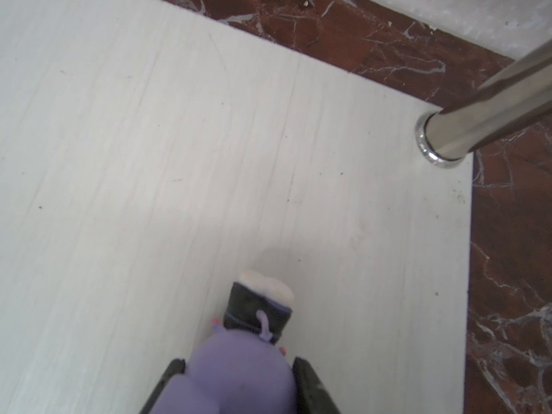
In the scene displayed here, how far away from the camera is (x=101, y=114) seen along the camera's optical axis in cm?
11.1

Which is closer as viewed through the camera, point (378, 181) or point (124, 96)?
point (124, 96)

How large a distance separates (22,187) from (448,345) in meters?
0.195

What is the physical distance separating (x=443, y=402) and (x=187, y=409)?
118mm

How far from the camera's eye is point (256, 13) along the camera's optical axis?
23.1 centimetres

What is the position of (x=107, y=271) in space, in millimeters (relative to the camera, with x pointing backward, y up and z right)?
(-98, -24, -66)

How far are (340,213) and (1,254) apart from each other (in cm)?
14.1

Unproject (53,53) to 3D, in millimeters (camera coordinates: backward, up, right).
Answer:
(-111, 65, -100)

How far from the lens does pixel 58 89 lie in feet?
0.354

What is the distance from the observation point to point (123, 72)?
0.389ft

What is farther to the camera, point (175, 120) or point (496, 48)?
point (496, 48)

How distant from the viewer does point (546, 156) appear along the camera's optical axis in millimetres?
289

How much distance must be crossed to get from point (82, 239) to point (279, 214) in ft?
0.273

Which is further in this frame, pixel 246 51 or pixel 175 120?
pixel 246 51

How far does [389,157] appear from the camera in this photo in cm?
15.2

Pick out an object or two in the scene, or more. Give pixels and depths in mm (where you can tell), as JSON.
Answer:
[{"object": "pale purple horned plastic figurine", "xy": [237, 390]}, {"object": "shiny metal post", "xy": [486, 109], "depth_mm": 138}]

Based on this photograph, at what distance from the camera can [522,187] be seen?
0.272m

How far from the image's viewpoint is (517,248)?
25.4 cm
